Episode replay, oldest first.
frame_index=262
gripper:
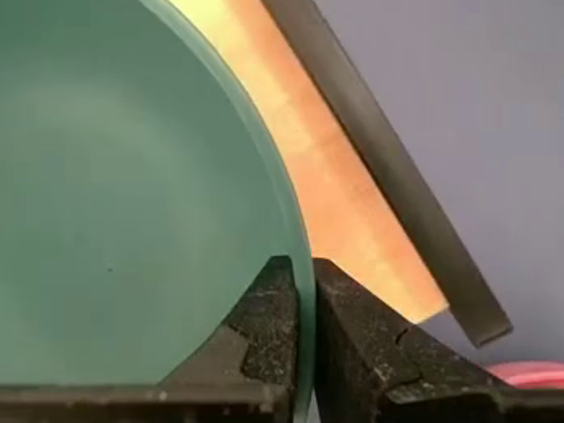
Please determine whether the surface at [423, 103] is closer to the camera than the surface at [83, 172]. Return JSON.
{"result": false}
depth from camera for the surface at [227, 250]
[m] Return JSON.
{"result_m": 0.122}
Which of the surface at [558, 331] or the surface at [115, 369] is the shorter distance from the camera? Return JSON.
{"result": "surface at [115, 369]"}
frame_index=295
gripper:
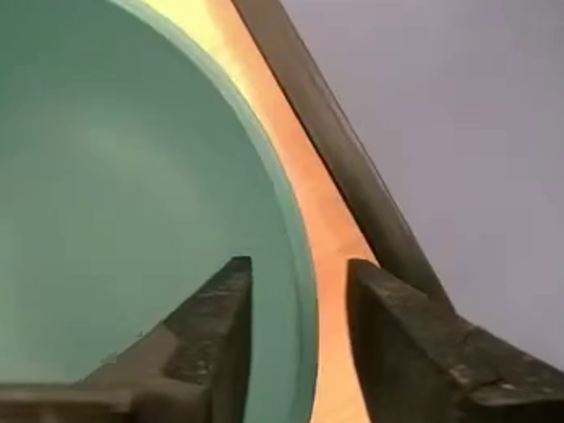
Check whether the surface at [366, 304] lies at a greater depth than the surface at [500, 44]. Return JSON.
{"result": false}
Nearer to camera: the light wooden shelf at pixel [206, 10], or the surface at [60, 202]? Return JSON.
{"result": "surface at [60, 202]"}
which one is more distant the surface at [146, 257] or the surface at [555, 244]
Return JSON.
{"result": "surface at [555, 244]"}
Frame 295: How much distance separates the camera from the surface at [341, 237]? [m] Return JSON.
{"result_m": 0.180}
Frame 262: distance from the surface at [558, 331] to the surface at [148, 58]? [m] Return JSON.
{"result_m": 0.298}
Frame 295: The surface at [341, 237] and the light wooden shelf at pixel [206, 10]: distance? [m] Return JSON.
{"result_m": 0.099}
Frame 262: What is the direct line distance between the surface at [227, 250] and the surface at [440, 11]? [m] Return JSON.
{"result_m": 0.270}
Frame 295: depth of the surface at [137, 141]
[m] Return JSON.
{"result_m": 0.140}
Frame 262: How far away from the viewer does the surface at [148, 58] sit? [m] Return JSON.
{"result_m": 0.111}
